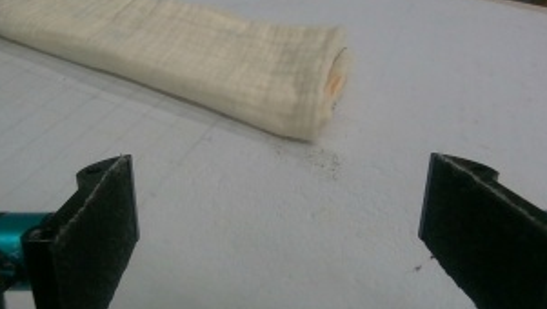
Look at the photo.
The camera is separated from the surface at [40, 233] by 6 cm.
From the lens, the surface at [447, 9] is about 38 cm away.
Relative to the camera, the surface at [202, 9] sits at a depth of 27 cm.
